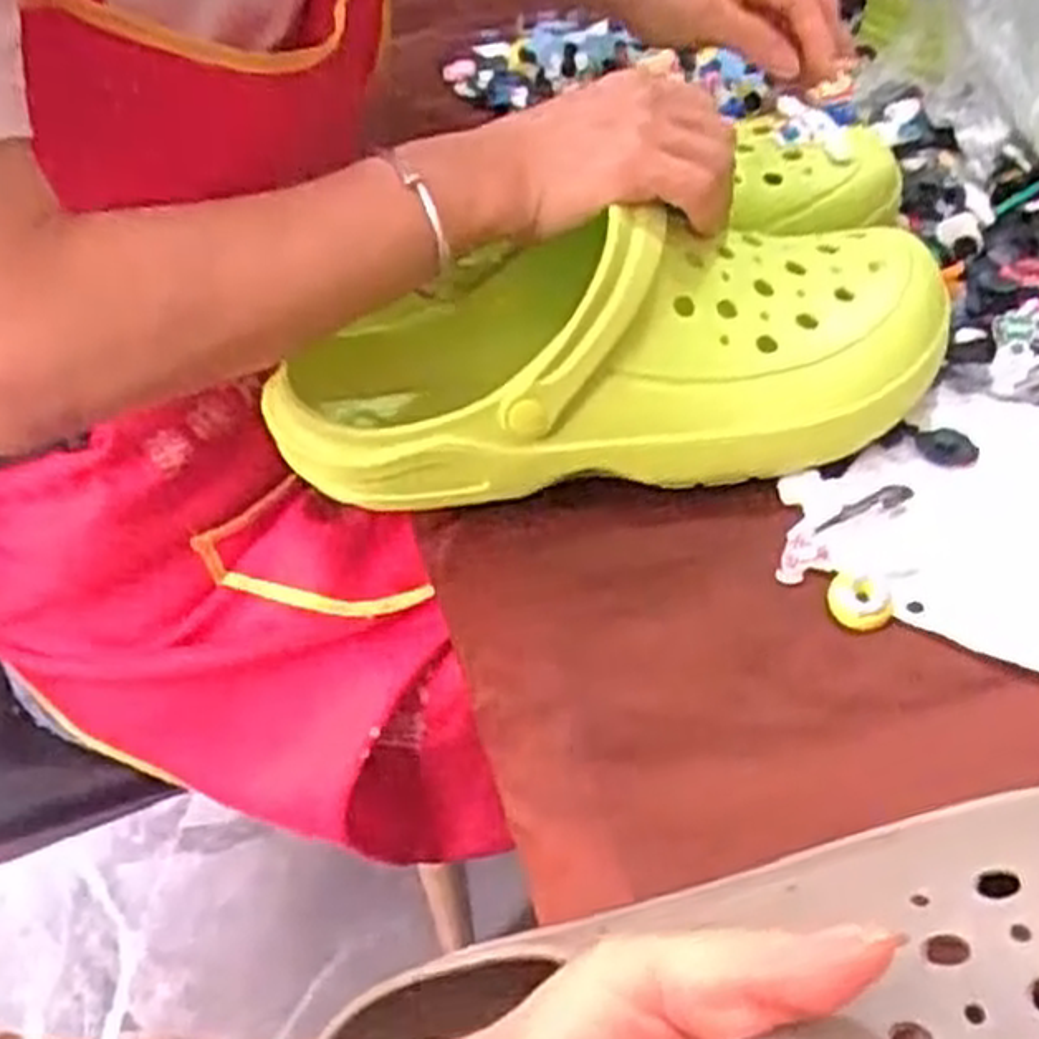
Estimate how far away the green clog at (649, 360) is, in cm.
51.0
